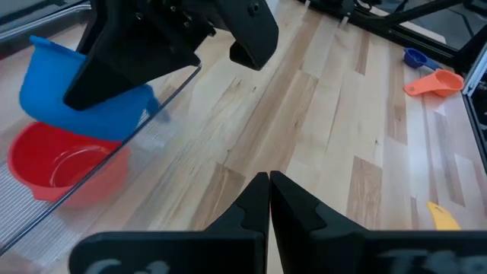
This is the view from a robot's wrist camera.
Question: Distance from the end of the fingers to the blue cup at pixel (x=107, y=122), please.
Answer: 125 millimeters

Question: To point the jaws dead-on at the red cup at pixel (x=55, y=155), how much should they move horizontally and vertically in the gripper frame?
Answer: left: 203 millimeters and down: 44 millimeters

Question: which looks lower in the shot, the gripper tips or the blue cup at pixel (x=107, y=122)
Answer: the gripper tips

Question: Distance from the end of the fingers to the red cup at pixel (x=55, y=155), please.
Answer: 245 millimeters

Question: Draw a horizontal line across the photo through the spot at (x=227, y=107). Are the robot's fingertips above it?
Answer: no

